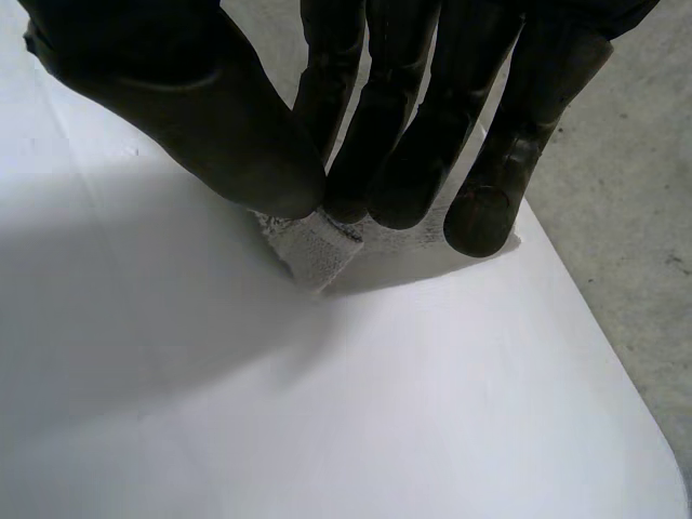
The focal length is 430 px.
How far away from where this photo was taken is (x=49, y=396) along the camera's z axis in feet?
0.349

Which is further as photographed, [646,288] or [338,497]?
[646,288]

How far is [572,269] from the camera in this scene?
552 millimetres

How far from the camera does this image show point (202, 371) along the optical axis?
0.137 metres

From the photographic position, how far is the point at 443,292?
0.270m

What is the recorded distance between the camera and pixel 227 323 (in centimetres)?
15.2

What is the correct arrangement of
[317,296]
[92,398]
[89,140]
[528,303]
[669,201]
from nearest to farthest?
[92,398], [89,140], [317,296], [528,303], [669,201]

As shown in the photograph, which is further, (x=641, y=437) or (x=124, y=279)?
(x=641, y=437)

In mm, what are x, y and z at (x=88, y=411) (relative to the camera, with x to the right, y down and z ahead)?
(-66, 41, 110)

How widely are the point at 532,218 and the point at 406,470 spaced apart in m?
0.455

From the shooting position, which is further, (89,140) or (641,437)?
(641,437)

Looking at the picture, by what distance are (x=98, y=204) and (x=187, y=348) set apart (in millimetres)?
55

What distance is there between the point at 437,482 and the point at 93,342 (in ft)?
0.505

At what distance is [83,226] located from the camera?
0.132m

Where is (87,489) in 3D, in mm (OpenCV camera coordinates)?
(-62, 57, 103)

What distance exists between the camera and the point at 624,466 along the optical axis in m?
0.373

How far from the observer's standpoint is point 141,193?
151 millimetres

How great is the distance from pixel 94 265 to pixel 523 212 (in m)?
0.518

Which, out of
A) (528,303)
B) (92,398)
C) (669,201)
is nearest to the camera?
(92,398)

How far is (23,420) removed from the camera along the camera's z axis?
10.1cm

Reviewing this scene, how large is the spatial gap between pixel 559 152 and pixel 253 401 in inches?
20.87

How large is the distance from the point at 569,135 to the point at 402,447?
0.488 meters

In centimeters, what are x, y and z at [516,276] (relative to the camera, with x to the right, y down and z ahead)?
(16.1, 1.9, 39.2)
